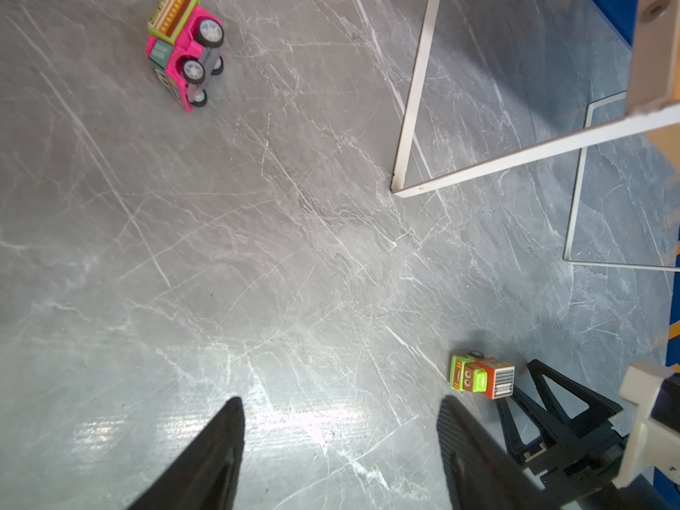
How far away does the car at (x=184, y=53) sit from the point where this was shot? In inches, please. It's about 5.9 inches away.
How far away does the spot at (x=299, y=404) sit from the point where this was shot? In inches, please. It's about 8.5 inches away.
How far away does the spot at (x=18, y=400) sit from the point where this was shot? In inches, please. It's about 5.8 inches away.
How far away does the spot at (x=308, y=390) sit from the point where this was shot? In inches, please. It's about 8.6 inches away.
